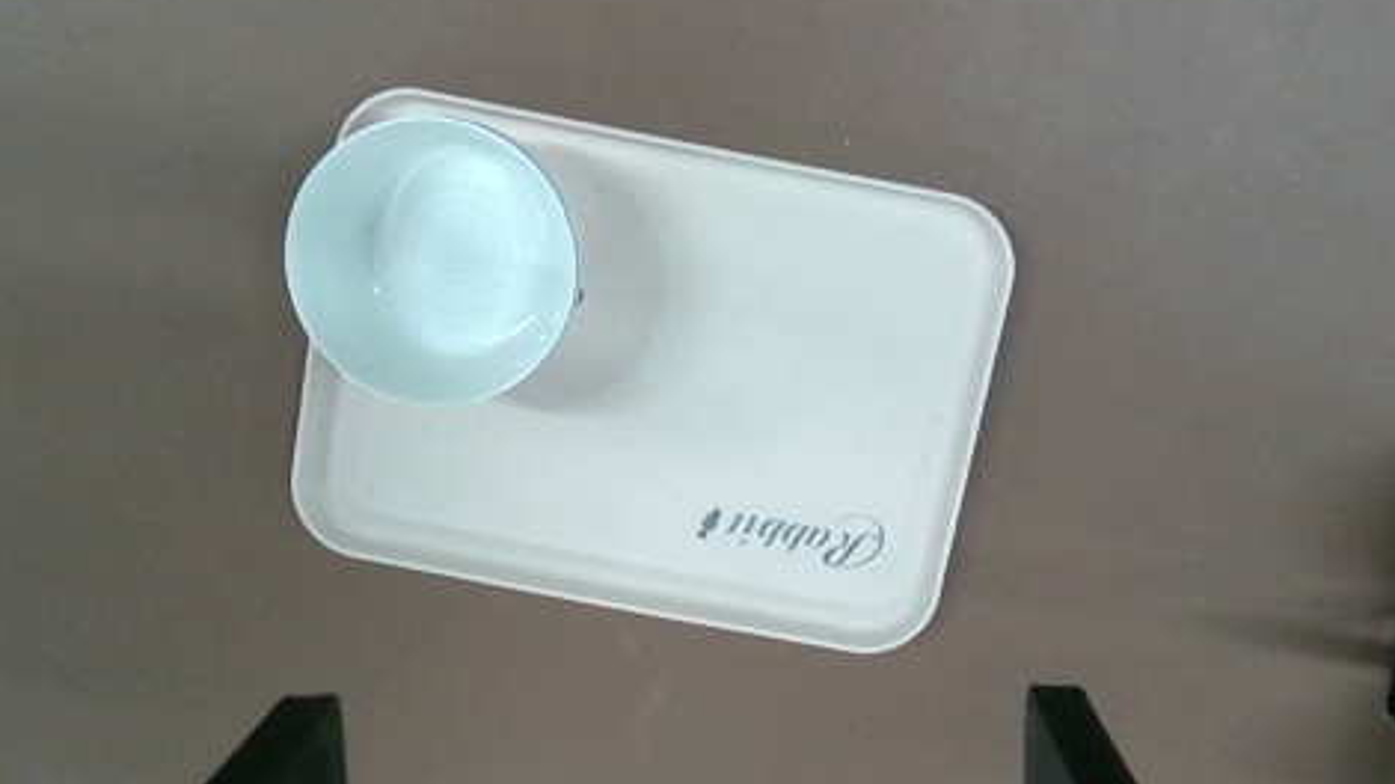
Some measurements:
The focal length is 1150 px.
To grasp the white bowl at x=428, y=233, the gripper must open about 11.7cm.
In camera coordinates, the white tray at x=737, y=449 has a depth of 53.6cm.
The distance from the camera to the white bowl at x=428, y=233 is 50.7cm.
